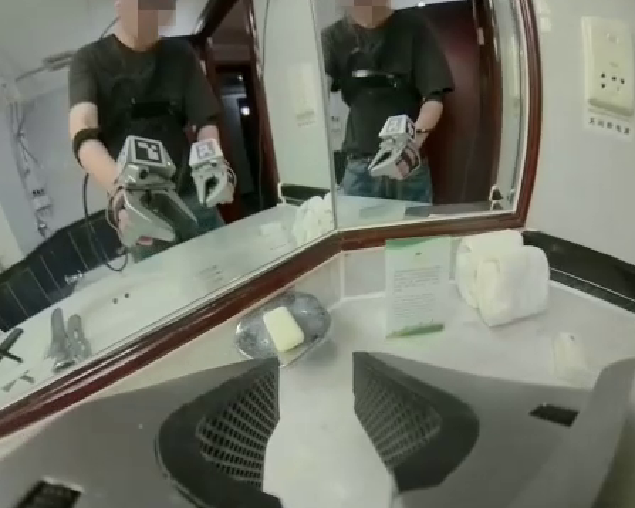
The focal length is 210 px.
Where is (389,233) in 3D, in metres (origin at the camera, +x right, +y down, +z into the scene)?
(0.112, -0.032, 0.319)

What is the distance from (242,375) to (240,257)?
0.497 m

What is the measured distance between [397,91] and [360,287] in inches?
29.50

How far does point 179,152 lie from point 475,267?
2.911 ft

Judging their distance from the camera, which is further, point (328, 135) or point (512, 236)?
point (512, 236)

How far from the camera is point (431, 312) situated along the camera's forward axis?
0.285 meters

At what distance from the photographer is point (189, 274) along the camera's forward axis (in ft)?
1.663

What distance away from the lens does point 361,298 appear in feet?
1.228

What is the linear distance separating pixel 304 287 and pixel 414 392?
247mm

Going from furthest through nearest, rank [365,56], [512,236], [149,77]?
1. [365,56]
2. [149,77]
3. [512,236]

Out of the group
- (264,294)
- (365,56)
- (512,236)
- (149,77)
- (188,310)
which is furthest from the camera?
(365,56)

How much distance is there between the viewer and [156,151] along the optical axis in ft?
1.001

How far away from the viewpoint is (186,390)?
66mm

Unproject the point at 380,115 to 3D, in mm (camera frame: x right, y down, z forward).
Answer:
(241, -529, 711)

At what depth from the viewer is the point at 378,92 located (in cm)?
67.4

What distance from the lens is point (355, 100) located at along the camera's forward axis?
2.404ft

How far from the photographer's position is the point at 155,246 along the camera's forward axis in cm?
65.4

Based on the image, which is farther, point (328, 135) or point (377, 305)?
point (377, 305)

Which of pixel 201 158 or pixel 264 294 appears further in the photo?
pixel 201 158

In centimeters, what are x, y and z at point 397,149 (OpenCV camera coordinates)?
(24.4, -31.8, 58.9)

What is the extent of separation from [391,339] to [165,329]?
11.47 inches

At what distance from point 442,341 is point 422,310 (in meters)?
0.059

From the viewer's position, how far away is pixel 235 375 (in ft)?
0.277
